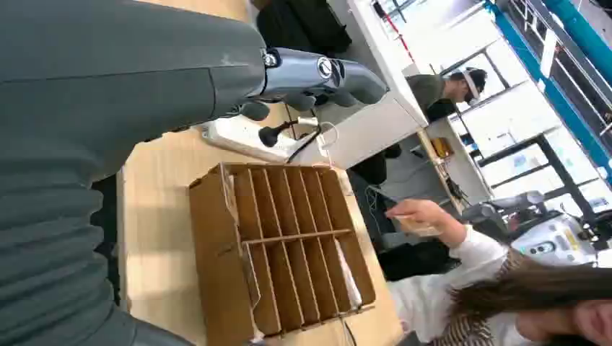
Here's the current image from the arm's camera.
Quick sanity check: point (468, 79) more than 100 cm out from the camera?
yep
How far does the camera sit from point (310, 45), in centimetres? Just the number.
77.1
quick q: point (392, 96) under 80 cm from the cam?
yep
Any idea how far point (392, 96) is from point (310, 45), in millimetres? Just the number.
293
